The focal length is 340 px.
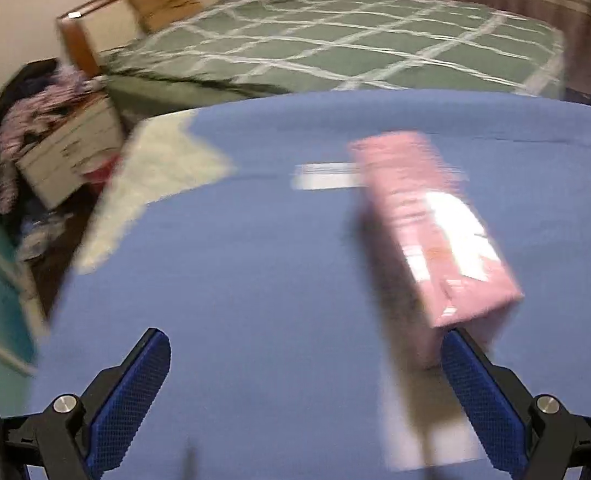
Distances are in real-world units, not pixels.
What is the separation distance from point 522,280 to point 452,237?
79 mm

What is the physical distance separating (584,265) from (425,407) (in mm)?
141

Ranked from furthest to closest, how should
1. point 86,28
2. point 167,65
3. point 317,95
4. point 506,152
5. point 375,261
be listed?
point 86,28 > point 167,65 > point 317,95 > point 506,152 > point 375,261

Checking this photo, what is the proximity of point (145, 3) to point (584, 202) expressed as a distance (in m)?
2.27

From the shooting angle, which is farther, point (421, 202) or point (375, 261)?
point (375, 261)

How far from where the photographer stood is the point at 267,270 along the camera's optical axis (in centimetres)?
19.8

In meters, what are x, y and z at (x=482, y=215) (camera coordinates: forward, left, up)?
(0.197, -0.123, 0.016)

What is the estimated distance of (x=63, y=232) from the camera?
5.168 ft

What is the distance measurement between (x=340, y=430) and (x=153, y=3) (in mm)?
2286

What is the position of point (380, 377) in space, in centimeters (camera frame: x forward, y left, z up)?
(14.5, -4.0, -6.5)

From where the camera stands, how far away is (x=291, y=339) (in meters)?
0.17

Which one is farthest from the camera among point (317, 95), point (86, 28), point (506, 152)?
point (86, 28)

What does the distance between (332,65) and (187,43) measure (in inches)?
36.49

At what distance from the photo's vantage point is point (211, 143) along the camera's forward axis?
0.28 meters

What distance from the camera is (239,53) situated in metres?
1.13

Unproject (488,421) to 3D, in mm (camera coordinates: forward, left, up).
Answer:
(66, -49, -46)

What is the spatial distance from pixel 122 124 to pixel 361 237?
183.3cm

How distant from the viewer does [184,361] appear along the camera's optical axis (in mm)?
167

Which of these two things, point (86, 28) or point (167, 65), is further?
point (86, 28)

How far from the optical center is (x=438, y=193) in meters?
0.15

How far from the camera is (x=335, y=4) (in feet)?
5.53

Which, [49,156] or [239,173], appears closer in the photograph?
[239,173]

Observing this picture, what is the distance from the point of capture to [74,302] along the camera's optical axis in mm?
206
